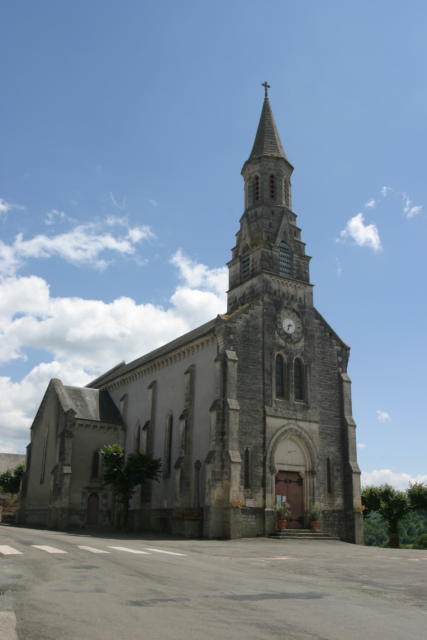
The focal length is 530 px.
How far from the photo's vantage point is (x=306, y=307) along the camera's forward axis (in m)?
33.3

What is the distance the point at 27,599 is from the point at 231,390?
20.1 meters

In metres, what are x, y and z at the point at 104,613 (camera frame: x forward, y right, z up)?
(7.45, -1.53, -4.13)

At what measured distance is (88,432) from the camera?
38.8 metres

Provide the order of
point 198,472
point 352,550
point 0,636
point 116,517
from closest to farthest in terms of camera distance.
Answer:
point 0,636 → point 352,550 → point 198,472 → point 116,517

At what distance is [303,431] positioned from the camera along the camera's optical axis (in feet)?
100

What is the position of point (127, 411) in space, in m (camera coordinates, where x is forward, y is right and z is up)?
(40.94, -6.61, -7.11)

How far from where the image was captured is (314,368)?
32.5 m

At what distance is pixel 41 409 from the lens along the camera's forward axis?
4434cm

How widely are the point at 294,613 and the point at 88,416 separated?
3336 cm

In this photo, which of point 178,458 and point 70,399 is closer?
point 178,458

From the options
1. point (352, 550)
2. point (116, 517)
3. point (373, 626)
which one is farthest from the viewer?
point (116, 517)

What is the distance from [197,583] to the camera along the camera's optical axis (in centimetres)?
1037

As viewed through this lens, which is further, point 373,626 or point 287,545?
point 287,545

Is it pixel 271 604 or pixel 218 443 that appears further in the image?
pixel 218 443

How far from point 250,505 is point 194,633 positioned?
71.0 feet

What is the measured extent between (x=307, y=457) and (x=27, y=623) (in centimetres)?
2534

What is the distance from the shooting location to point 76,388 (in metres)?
43.2

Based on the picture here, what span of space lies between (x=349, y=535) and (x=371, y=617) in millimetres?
24362

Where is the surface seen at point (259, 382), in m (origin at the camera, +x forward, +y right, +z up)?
(29.62, 2.57, -3.50)

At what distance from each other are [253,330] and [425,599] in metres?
21.0

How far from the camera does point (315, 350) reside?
108 ft

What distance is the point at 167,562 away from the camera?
45.9 ft
